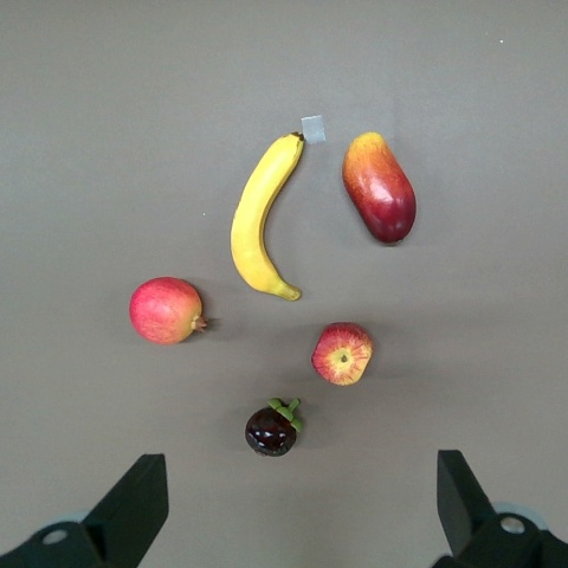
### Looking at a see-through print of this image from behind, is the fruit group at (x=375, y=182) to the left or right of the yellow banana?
left

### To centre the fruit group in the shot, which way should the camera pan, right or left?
right

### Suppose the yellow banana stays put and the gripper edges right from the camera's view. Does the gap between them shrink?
no

